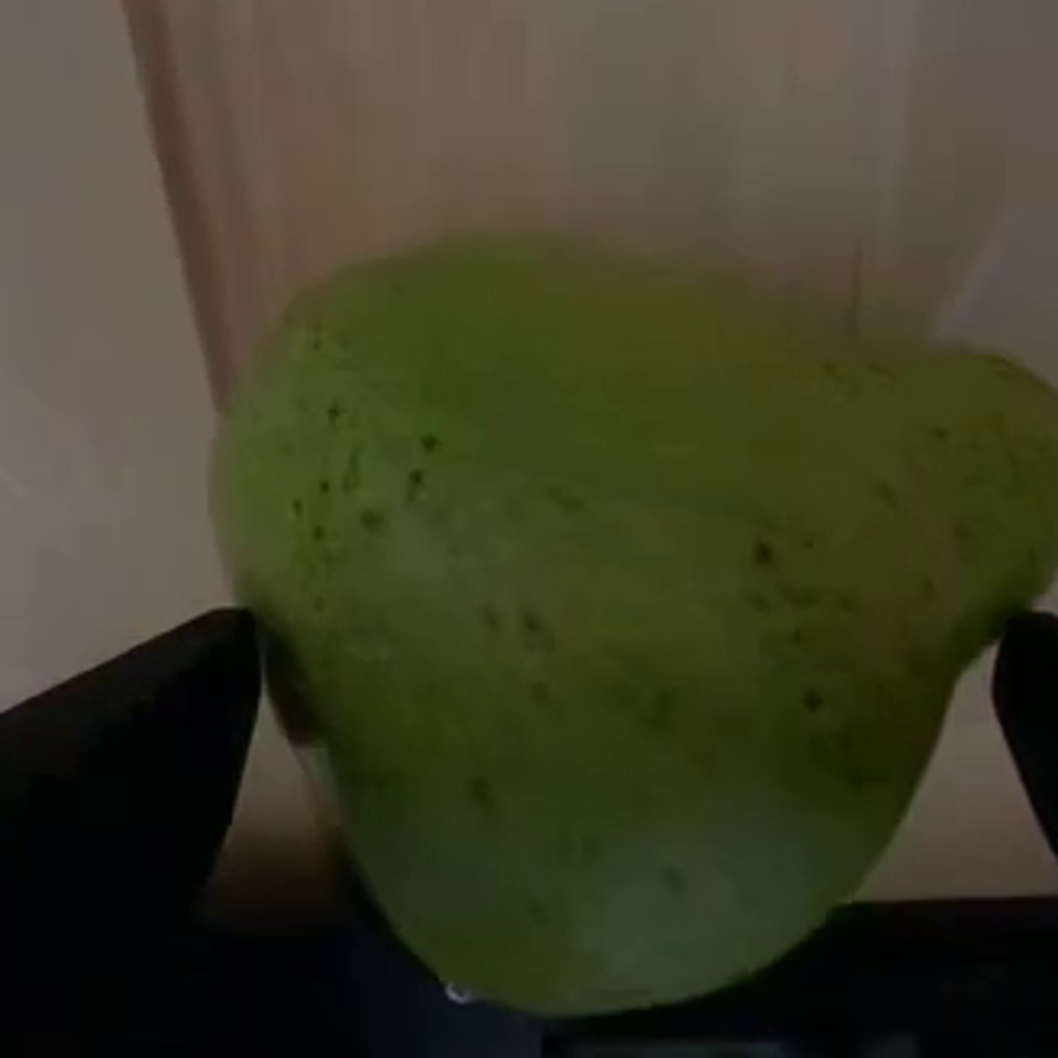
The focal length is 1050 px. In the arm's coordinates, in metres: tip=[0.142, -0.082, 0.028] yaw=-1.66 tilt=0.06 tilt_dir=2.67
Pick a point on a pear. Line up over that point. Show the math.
Pear: at (620, 608)
Where the gripper would land: (645, 669)
Offset right in the picture ≈ -0.004 m
Offset up in the picture ≈ 0.019 m
Picture right, in the arm's axes = (cos(yaw), sin(yaw)) = (cos(-1.66), sin(-1.66)) = (-0.089, -0.996)
Picture up, in the arm's axes = (-sin(yaw), cos(yaw)) = (0.996, -0.089)
Move = offset right × picture right + offset up × picture up = -0.004 × (-0.089, -0.996) + 0.019 × (0.996, -0.089) = (0.019, 0.002) m
Goal = tip + move = (0.142, -0.082) + (0.019, 0.002) = (0.161, -0.080) m
Length of the move = √(0.019² + 0.002²) = 0.019 m
Already lined up (within 0.02 m)? 0.019 < 0.02, so yes
